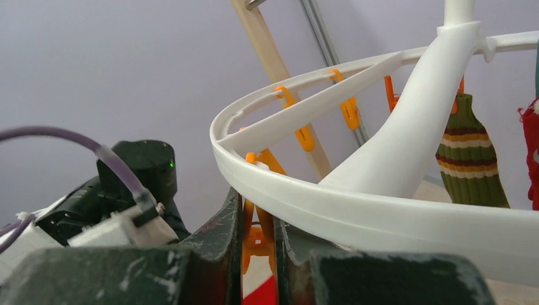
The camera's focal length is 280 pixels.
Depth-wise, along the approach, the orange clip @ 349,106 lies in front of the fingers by 9.6 cm.
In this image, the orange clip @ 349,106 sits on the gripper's right.
